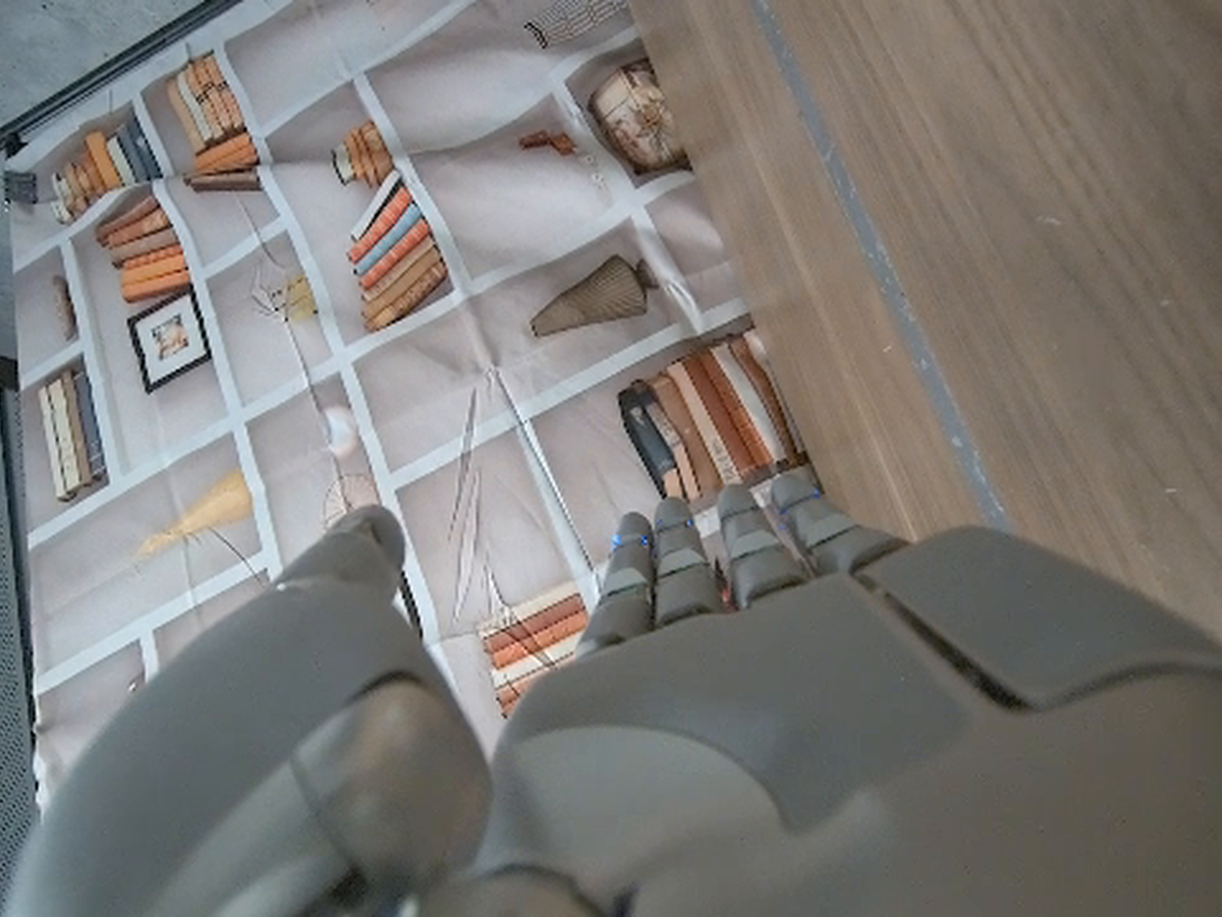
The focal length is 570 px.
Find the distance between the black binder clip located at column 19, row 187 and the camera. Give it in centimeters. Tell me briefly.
About 80.7cm.
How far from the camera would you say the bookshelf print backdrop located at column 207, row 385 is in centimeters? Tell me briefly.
About 66.3cm from the camera.
